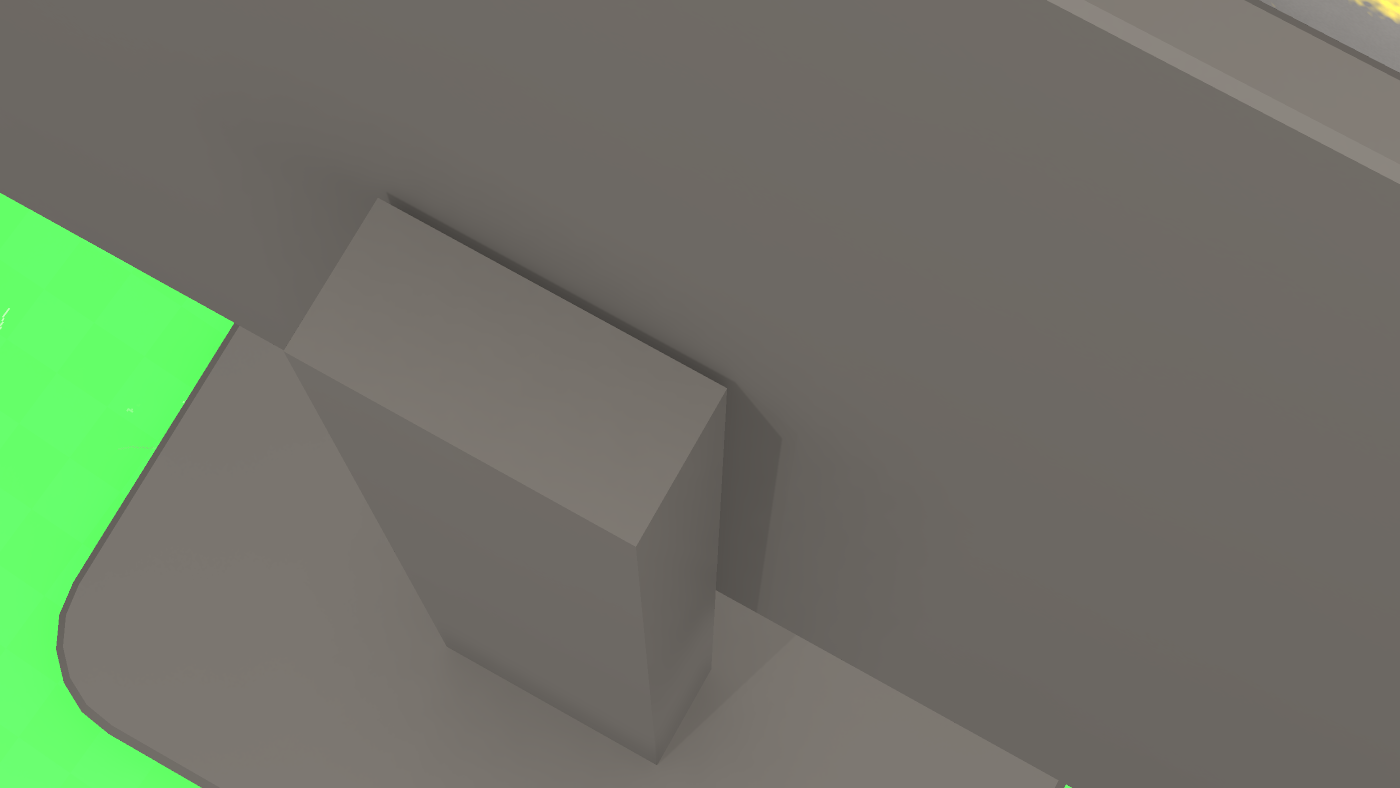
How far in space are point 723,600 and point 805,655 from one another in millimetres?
23

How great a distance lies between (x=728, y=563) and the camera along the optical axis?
0.52 metres

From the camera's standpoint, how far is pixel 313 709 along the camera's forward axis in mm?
647

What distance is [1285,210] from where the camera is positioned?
0.23 meters

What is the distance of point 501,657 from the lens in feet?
1.99

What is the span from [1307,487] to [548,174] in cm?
9.9

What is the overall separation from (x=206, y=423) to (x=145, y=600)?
0.142ft

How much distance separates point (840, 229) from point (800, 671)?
14.11 inches

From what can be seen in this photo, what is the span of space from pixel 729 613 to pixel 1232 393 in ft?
1.24

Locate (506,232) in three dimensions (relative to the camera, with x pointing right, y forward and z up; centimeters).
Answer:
(-2.6, 37.9, 2.1)

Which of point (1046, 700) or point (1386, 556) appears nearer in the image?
point (1386, 556)

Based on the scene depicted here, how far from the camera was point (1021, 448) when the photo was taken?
1.121 ft

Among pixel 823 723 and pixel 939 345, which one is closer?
pixel 939 345

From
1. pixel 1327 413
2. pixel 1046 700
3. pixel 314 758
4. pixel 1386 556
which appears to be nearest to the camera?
pixel 1327 413

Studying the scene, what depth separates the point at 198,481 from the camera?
0.66m

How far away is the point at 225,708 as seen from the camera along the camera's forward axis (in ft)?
2.12

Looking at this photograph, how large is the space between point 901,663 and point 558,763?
0.15m

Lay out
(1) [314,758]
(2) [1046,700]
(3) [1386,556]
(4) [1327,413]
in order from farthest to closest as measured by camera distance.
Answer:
(1) [314,758], (2) [1046,700], (3) [1386,556], (4) [1327,413]

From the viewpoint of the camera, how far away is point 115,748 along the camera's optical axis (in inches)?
25.77

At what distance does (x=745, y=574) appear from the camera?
521mm

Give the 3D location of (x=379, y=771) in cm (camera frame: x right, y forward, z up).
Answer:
(-7.2, 64.4, -8.5)

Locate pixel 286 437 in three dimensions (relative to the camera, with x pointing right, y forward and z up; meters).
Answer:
(-0.096, 0.662, -0.010)

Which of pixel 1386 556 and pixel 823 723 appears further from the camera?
pixel 823 723
